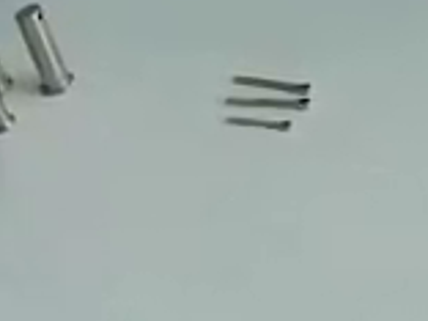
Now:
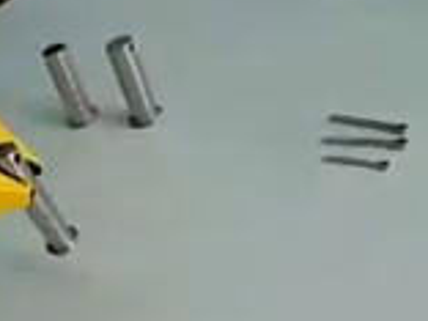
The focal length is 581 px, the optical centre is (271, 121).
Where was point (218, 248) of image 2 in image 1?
[124, 215]
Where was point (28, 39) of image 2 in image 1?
out of view
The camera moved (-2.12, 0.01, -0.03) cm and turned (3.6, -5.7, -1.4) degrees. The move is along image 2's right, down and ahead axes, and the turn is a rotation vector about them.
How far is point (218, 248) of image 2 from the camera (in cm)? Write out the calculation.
In image 1: (124, 215)
Lens distortion: too large to triangulate
Depth ≈ 30.1 cm
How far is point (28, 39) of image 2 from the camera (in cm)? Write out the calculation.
In image 1: out of view, so can't triangulate
Depth ≈ 60.0 cm
